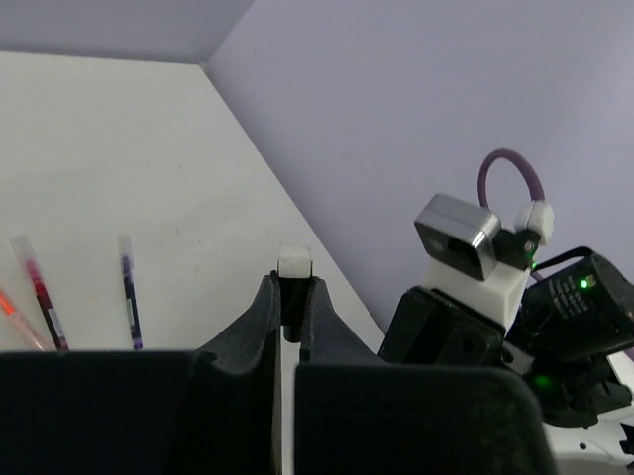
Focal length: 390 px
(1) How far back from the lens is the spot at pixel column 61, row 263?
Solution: 41.2 cm
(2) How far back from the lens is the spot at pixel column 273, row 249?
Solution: 67.4 cm
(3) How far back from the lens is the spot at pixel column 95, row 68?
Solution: 57.3 cm
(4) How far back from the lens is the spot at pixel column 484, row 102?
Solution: 62.1 cm
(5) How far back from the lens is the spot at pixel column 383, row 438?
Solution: 3.0 cm
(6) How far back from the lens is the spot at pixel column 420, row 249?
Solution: 75.1 cm
